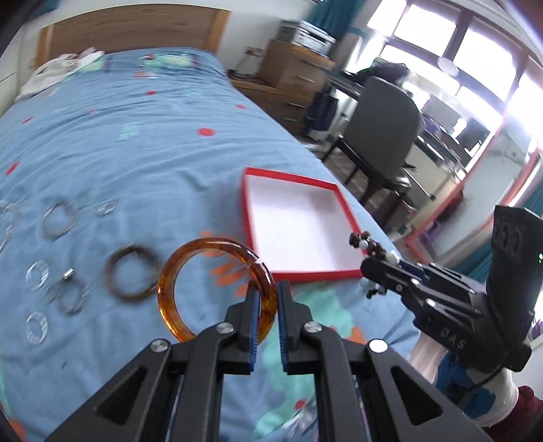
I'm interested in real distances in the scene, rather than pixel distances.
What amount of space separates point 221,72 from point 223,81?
213 mm

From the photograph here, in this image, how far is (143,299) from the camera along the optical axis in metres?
0.205

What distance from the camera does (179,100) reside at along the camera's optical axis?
603 millimetres

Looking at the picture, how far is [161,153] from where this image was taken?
1.251ft

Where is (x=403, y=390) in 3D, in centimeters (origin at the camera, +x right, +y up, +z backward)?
(4.6, -5.7, -4.5)

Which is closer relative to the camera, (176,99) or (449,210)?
(176,99)

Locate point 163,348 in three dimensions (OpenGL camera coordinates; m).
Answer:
(-0.040, -0.047, -0.062)

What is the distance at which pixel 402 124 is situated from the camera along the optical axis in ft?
2.524

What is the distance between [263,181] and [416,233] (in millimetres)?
1487

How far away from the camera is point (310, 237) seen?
0.368m

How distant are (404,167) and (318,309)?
1.119 meters

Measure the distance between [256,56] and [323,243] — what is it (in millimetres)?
1921

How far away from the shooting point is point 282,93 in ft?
5.098

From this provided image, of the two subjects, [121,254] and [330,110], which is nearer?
[121,254]

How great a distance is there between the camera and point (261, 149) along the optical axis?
510 millimetres

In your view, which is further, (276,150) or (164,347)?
(276,150)

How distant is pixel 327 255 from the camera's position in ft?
1.157

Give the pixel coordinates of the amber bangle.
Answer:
(217, 292)
